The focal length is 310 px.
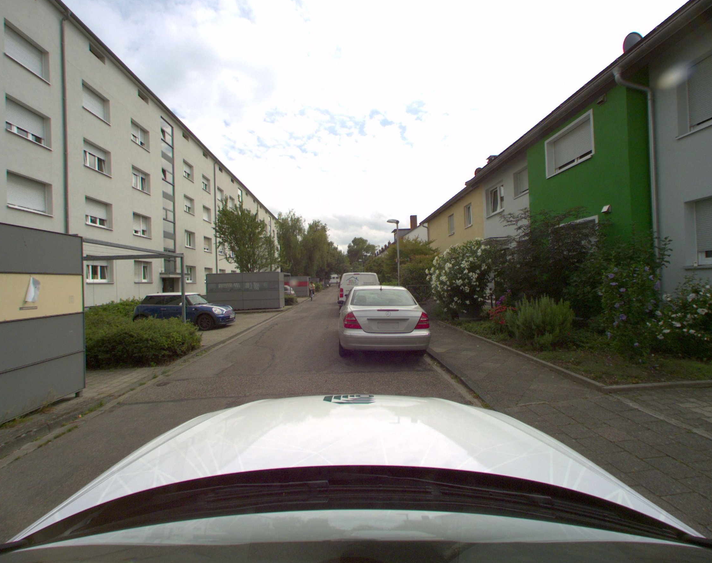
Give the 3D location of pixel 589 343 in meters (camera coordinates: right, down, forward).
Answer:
(4.25, 1.12, 5.83)

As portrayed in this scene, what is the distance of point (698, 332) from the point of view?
4.75 m

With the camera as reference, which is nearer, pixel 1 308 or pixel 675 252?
pixel 1 308

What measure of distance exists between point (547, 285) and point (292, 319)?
9624mm

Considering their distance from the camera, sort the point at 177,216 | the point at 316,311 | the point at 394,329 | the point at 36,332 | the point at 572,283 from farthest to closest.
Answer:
the point at 177,216, the point at 316,311, the point at 572,283, the point at 394,329, the point at 36,332

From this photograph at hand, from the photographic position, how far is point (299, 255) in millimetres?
47131

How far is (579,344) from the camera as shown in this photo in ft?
19.6

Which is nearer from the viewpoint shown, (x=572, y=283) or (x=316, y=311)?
(x=572, y=283)

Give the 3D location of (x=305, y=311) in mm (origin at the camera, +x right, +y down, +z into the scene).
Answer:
(-2788, 1622, 16623)

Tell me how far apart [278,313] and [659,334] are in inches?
578

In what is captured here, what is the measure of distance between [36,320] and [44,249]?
88 centimetres

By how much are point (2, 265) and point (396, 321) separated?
522cm

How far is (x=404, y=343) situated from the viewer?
557 cm

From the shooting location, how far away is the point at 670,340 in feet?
16.6

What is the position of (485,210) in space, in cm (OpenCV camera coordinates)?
(612, -335, 1500)

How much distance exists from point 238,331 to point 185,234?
17602 millimetres

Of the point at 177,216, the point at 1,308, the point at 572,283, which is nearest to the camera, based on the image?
the point at 1,308

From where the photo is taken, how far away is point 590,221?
8476mm

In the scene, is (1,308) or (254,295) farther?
(254,295)

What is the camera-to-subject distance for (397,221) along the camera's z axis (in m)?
15.9

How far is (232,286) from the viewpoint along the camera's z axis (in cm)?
1881

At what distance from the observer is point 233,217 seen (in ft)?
72.0

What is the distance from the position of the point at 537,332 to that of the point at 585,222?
4.23 m
